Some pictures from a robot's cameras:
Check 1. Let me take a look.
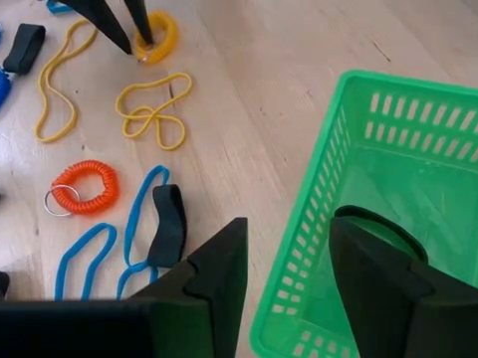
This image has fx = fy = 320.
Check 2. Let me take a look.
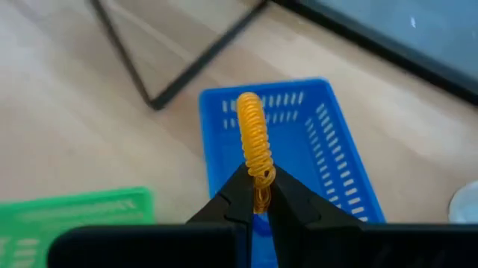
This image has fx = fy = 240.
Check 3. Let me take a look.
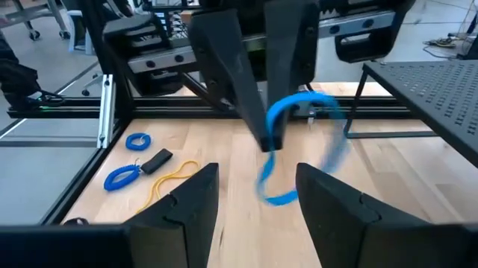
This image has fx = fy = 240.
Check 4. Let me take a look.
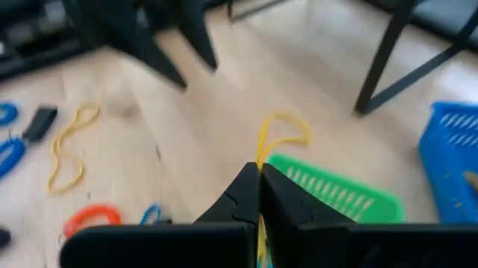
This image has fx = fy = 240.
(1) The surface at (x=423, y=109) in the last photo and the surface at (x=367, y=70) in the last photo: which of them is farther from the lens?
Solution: the surface at (x=367, y=70) in the last photo
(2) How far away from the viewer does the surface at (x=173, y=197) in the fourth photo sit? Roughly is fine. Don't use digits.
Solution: twenty-seven centimetres
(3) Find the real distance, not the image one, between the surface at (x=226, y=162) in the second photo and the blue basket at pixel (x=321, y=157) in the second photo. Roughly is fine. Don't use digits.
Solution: nine centimetres
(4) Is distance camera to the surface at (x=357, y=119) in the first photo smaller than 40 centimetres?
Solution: yes
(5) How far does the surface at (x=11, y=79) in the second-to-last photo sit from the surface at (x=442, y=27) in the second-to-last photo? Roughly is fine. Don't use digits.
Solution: four hundred sixty-nine centimetres
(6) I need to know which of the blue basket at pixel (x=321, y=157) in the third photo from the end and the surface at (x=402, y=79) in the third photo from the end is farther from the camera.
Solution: the surface at (x=402, y=79) in the third photo from the end
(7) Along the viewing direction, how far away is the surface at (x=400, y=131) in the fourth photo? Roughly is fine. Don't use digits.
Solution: thirty centimetres
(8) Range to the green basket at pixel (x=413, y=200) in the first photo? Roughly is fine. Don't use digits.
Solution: twenty centimetres
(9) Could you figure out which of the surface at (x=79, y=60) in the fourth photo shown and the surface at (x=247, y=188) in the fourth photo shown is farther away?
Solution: the surface at (x=79, y=60) in the fourth photo shown
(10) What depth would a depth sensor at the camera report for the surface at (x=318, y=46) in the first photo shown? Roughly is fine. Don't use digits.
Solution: twenty-six centimetres
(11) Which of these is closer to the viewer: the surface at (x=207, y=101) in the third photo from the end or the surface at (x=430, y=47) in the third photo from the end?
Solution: the surface at (x=207, y=101) in the third photo from the end
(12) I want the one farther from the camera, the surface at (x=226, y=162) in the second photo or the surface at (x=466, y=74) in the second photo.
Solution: the surface at (x=466, y=74) in the second photo
